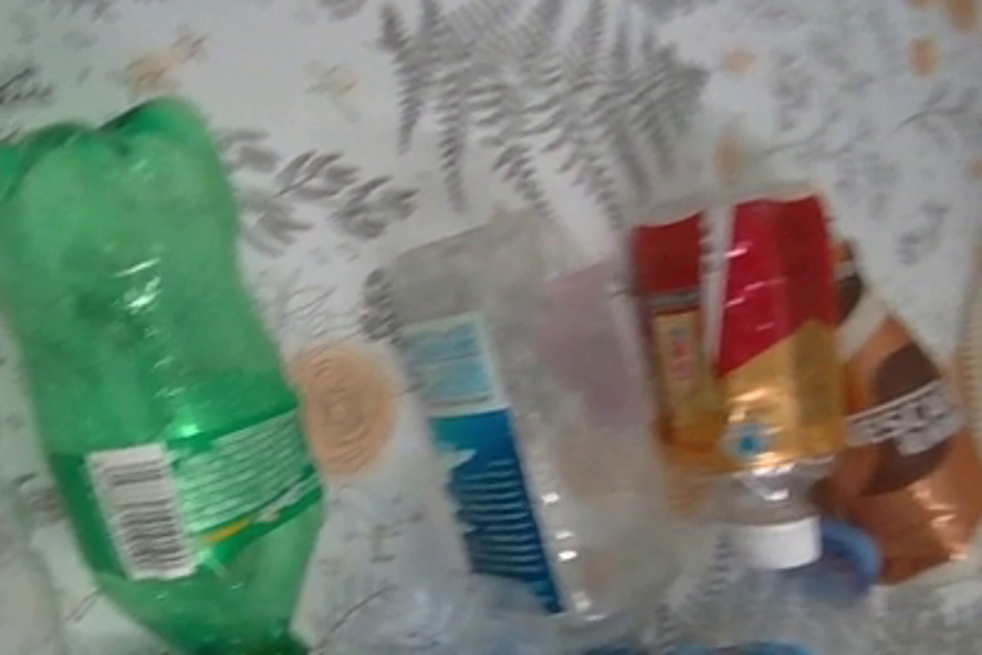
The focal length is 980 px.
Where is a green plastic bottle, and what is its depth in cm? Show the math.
Pixel: (102, 228)
Edge pixels: (52, 470), (292, 391)
Span in the image = √((292 − 52)² + (470 − 391)²) = 253 px
Physical span ≈ 5.7 cm
Distance = focal length × physical span ÷ span in the image = 980 × 5.7 ÷ 253 = 22.1 cm
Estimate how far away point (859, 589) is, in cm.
37.8
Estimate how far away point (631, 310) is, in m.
0.363
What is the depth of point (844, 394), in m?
0.367
